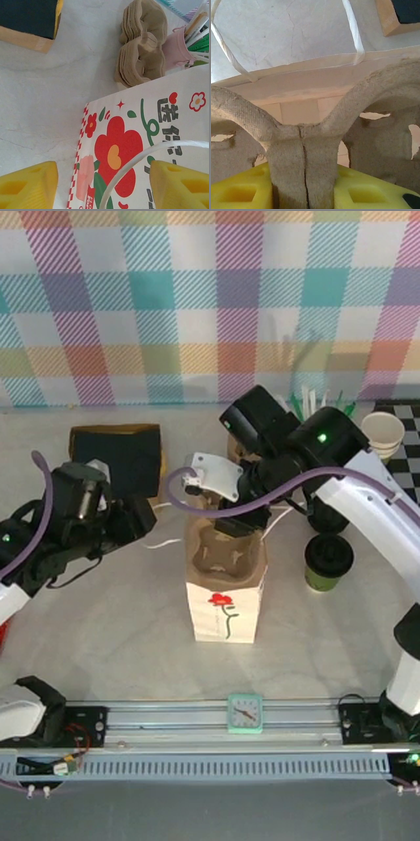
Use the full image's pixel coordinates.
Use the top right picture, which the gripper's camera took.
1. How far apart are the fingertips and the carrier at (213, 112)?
Around 4.9cm.
